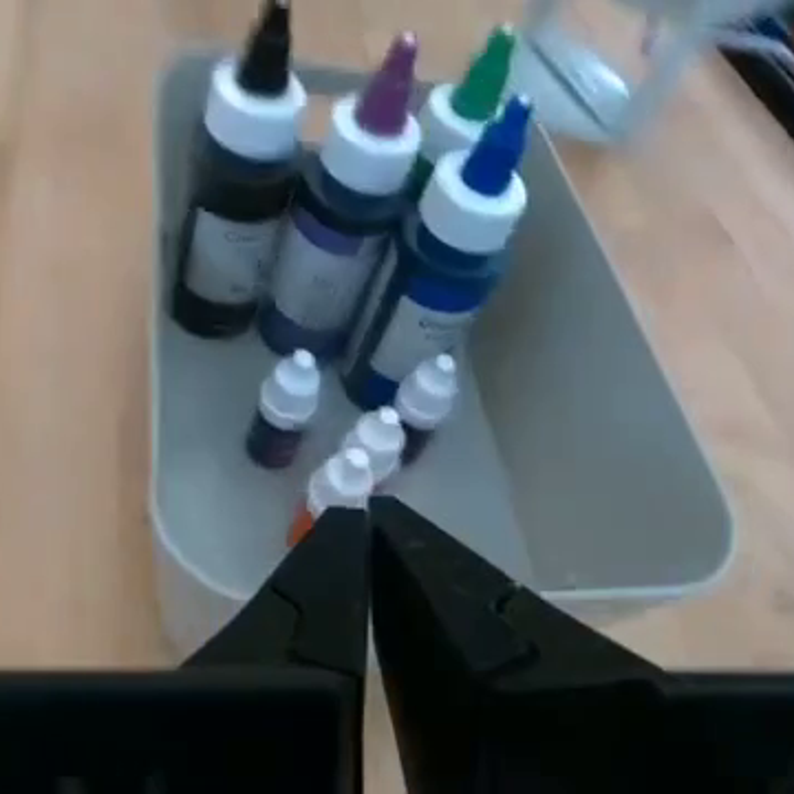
Input: How broad is the small bottle at 285,411? Report lengths in cm. Answer in a sentence.
Output: The true width of the small bottle at 285,411 is 1.7cm.
Input: How far do you reckon the small bottle at 285,411 is from the white cap at 252,122? Report lengths in cm. Answer in a sentence.
Output: Measured in 3D, the distance from the small bottle at 285,411 to the white cap at 252,122 is 8.7cm.
